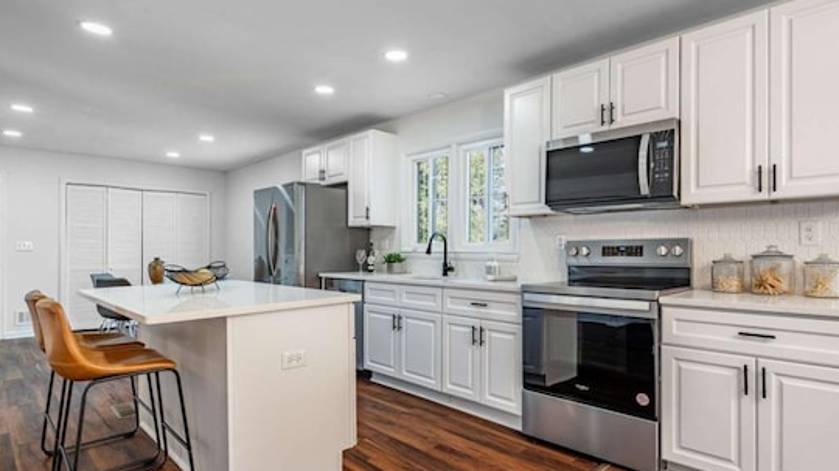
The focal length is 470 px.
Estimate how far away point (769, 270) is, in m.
2.41
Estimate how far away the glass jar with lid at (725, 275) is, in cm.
252.5
